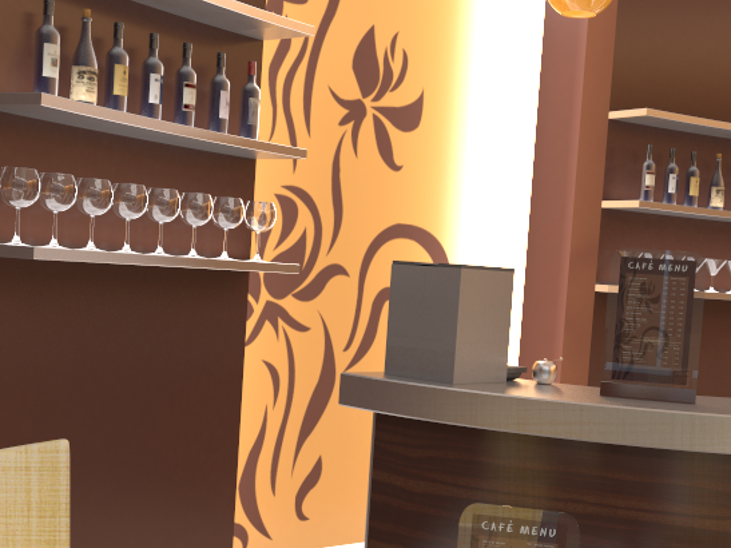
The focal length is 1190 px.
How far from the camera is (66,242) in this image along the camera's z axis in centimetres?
376

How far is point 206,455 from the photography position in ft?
14.4

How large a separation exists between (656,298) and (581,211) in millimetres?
2899

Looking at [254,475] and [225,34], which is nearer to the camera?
[225,34]

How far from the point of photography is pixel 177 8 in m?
4.05

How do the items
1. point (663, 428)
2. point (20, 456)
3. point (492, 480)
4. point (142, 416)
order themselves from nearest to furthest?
1. point (20, 456)
2. point (663, 428)
3. point (492, 480)
4. point (142, 416)

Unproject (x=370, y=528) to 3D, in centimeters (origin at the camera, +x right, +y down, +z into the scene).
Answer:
(2, 75, 346)

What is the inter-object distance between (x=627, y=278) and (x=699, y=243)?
10.8 ft

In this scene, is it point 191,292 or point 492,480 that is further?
point 191,292

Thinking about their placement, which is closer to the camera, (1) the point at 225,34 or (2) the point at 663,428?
(2) the point at 663,428

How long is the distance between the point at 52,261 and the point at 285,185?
204 centimetres

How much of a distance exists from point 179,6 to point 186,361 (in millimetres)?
1242

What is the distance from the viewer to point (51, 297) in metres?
3.71

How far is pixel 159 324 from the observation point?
416cm

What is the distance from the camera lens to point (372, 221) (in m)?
6.00

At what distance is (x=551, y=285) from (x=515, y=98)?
120 centimetres

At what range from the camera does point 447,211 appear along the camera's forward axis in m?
6.36

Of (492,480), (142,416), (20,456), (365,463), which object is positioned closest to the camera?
(20,456)

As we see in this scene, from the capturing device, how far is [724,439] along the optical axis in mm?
3004

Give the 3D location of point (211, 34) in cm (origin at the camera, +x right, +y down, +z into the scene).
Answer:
(-55, -86, 431)

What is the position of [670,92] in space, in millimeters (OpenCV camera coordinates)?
(1585, -938, 6250)

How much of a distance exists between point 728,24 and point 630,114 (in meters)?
1.00

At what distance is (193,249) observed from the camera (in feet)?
13.5
